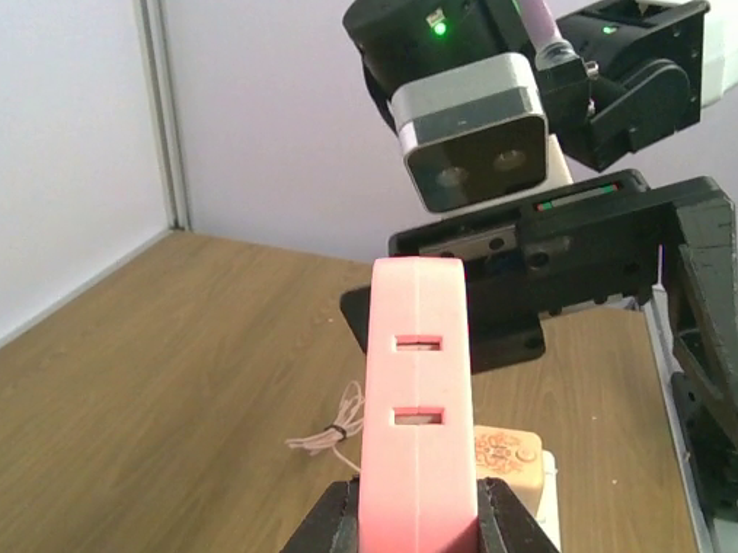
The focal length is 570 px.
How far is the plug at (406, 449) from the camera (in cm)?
8.3
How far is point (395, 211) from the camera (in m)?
0.846
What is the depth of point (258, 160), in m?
0.855
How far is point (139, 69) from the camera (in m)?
0.781
